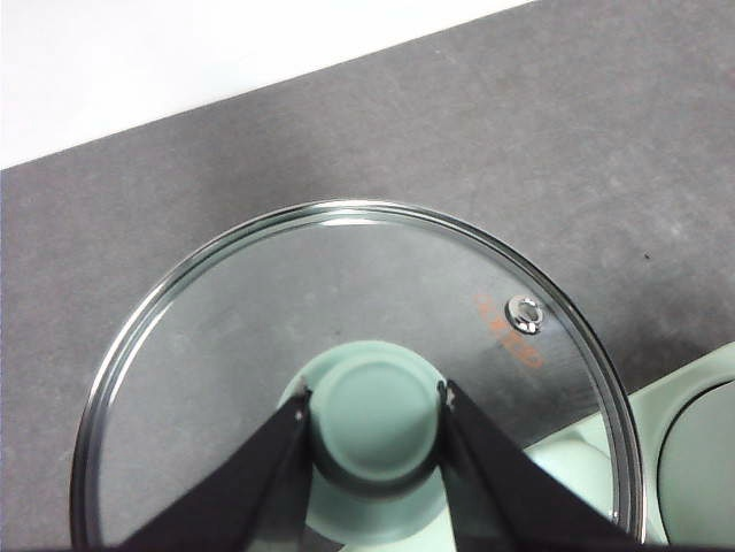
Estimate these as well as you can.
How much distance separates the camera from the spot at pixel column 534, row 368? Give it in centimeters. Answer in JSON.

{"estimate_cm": 37.8}

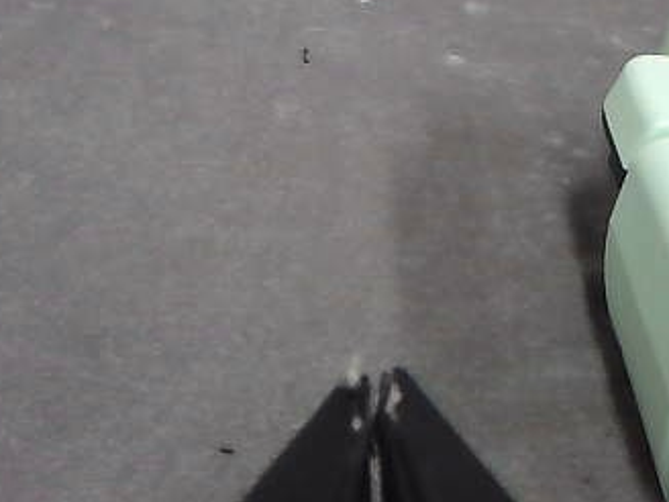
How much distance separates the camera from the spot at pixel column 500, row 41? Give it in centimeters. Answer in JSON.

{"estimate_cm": 47.9}

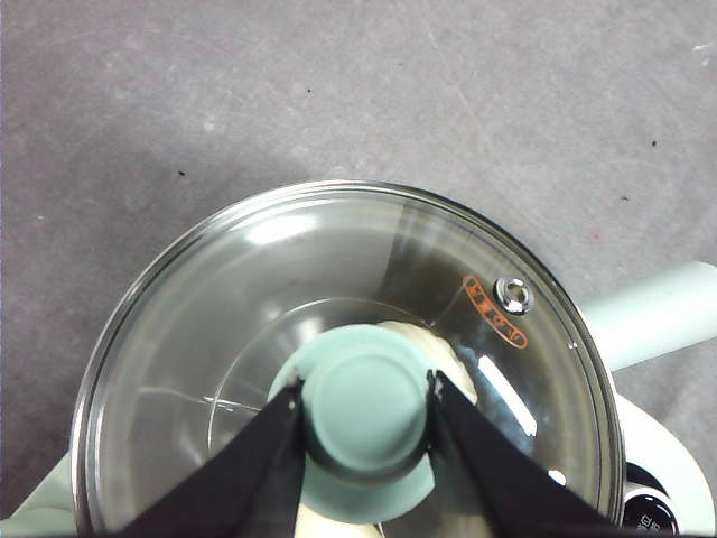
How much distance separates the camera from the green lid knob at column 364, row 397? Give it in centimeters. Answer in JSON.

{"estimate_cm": 10.7}

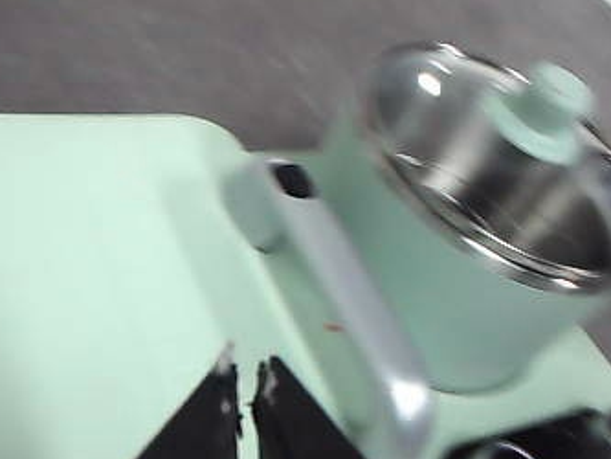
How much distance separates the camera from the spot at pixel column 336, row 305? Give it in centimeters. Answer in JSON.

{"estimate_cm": 31.2}

